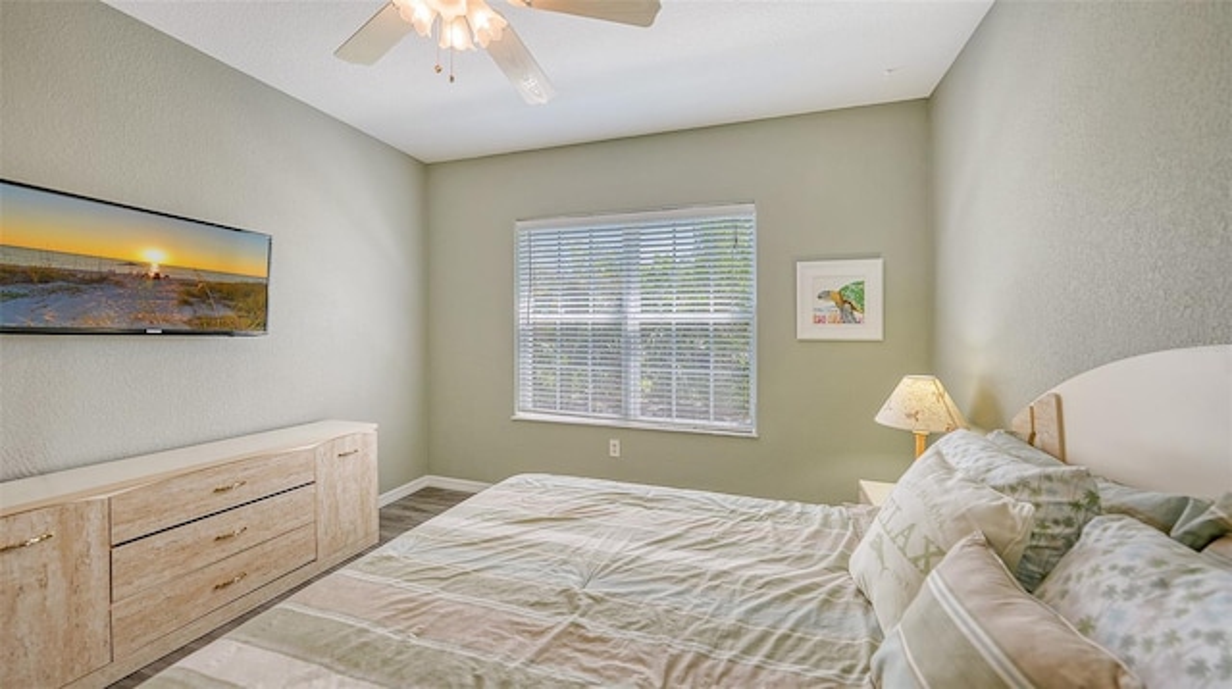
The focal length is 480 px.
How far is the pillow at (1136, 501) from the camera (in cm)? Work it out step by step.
Edges: (1095, 486), (1188, 506)
Actual span ≈ 20.1 cm
Span in the image = √((1188 - 1095)² + (506 - 486)²) = 95 px
Distance from the camera = focal length · actual span / span in the image = 480 · 20.1 / 95 = 101.6 cm
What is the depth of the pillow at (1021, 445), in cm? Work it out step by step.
Edges: (987, 433), (1065, 464)
Actual span ≈ 25.2 cm
Span in the image = √((1065 - 987)² + (464 - 433)²) = 84 px
Distance from the camera = focal length · actual span / span in the image = 480 · 25.2 / 84 = 144.0 cm
